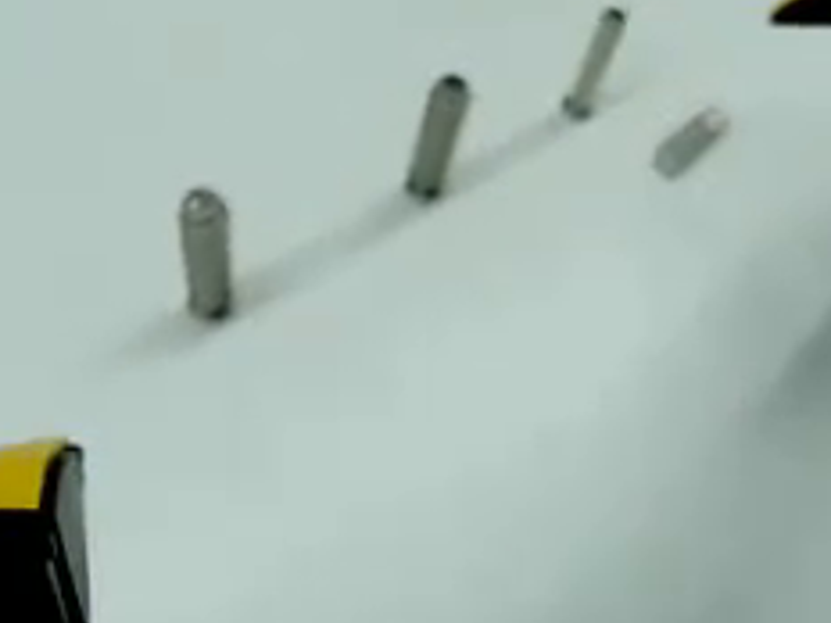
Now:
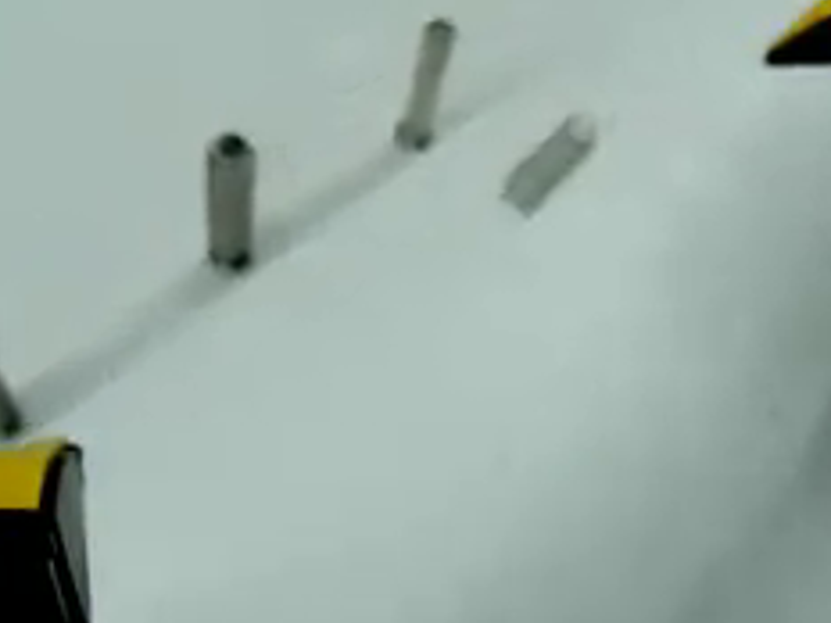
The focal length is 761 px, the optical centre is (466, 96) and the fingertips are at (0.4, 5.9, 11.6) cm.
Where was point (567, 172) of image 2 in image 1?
[702, 152]
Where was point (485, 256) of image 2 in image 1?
[632, 217]
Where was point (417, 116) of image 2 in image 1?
[582, 91]
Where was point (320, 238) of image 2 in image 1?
[499, 182]
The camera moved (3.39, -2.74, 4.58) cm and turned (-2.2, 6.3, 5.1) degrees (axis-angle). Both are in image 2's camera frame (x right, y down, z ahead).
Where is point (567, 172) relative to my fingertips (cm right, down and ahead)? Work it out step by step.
Match in image 1: (702, 152)
Lens distortion: small
With the camera's turn undone = (702, 152) rotated by (2.2, -6.3, -5.1) degrees = (615, 105)
Shift in y = 105 - 172 = -67 px
Pixels from centre = 105 - 96 = 9 px
Depth = (focal length * move down - pixels from centre * move ahead) / shift = (761 * (-2.74) - 9 * 4.58) / (-67) = (-2085.14 - 41.22) / (-67) = -2126.36 / (-67) = 31.7 cm
Right of the camera = (x - centre x) * depth / focal length = (567 - 466) * 31.7 / 761 = 4.2 cm
Down from the camera = (y - centre y) * depth / focal length = (172 - 96) * 31.7 / 761 = 3.2 cm
Offset = (right, down, depth) - fingertips = (4.2, 3.2, 31.7) - (0.4, 5.9, 11.6) = (3.8, -2.7, 20.1) cm
Would closing now pinch that exact spot? no
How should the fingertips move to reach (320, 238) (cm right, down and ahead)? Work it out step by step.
Match in image 1: (499, 182)
Lens distortion: small
With the camera's turn undone = (499, 182) rotated by (2.2, -6.3, -5.1) degrees = (422, 153)
Shift in x = 422 - 320 = 102 px
Pixels from centre = 422 - 466 = -44 px
Depth = (focal length * move right - pixels from centre * move ahead) / shift = (761 * 3.39 - (-44) * 4.58) / 102 = (2579.79 - (-201.52)) / 102 = 2781.31 / 102 = 27.3 cm
Right of the camera: about -5.4 cm
Down from the camera: about 5.2 cm
Offset = (right, down, depth) - fingertips = (-5.4, 5.2, 27.3) - (0.4, 5.9, 11.6) = (-5.8, -0.7, 15.7) cm
Would closing now pinch that exact spot? no
